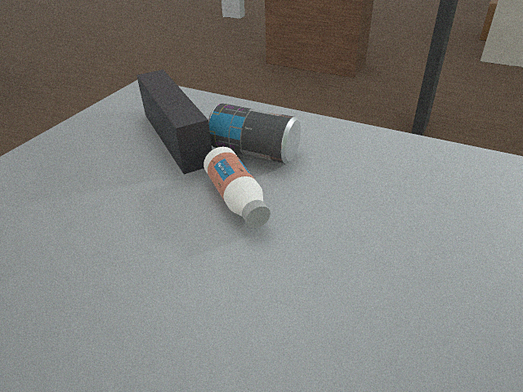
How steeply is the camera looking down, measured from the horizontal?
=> 38 degrees
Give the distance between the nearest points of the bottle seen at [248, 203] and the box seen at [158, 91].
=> 0.03 meters
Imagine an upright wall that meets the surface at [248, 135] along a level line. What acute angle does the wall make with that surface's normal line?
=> 67 degrees
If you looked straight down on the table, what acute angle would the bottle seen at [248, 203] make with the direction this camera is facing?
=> 23 degrees
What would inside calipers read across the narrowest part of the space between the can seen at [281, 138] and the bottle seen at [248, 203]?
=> 0.02 meters
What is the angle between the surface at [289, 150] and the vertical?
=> 0 degrees
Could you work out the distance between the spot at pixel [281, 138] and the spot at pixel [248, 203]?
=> 0.12 meters
